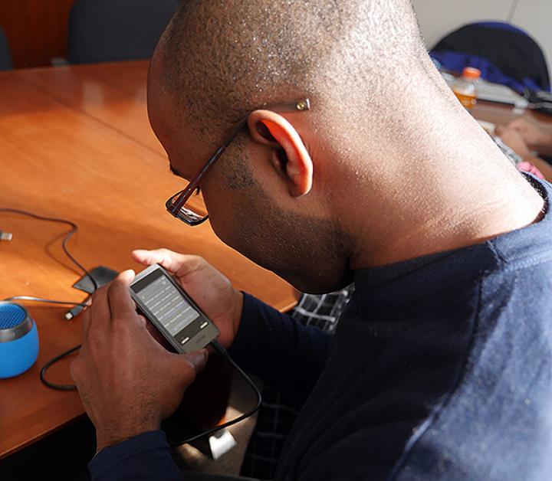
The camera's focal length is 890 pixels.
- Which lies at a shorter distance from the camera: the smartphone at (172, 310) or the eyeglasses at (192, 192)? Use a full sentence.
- Looking at the smartphone at (172, 310) and the eyeglasses at (192, 192), the camera sits closer to the eyeglasses.
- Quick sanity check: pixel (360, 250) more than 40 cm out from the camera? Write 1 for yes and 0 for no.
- 1
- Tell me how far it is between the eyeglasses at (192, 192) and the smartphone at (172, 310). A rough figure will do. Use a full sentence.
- Measured point to point, the eyeglasses at (192, 192) and the smartphone at (172, 310) are 15 cm apart.
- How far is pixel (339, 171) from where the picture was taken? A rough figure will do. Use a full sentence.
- As far as I can tell, pixel (339, 171) is 63 cm from the camera.
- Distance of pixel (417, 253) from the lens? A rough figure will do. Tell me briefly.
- Pixel (417, 253) is at a depth of 64 cm.
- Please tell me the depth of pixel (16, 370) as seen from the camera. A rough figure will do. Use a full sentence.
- From the viewpoint of this photo, pixel (16, 370) is 73 cm away.
